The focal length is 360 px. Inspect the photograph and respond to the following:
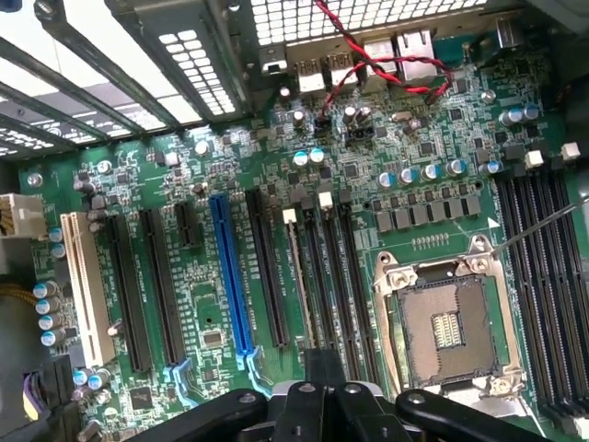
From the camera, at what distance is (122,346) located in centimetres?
21.0

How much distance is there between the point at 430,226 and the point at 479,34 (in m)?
0.109

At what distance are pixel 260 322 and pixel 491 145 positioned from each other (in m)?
0.170

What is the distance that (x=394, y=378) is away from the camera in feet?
0.682

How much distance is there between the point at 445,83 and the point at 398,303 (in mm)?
129

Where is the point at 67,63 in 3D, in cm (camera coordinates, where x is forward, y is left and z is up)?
(12.7, 8.0, 5.7)

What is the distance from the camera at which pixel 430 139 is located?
211 mm

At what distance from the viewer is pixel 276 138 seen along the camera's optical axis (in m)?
0.212

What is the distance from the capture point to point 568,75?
20.2 centimetres

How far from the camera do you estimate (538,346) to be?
0.205m

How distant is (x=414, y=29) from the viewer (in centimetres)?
18.1

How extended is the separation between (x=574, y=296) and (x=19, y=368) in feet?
1.027

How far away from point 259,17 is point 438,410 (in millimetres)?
156

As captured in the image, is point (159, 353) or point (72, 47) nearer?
point (72, 47)

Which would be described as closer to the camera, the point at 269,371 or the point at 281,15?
the point at 281,15

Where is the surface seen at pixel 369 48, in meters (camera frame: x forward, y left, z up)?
(0.184, -0.039, 0.091)

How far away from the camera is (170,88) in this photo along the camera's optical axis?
161mm

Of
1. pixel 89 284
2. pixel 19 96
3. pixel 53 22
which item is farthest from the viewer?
pixel 89 284

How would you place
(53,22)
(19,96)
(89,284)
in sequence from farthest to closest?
(89,284) > (19,96) > (53,22)

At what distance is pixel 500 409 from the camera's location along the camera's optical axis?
0.200m

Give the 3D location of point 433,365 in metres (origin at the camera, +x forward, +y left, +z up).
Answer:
(0.207, -0.081, -0.081)

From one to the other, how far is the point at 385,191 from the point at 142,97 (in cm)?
13.6
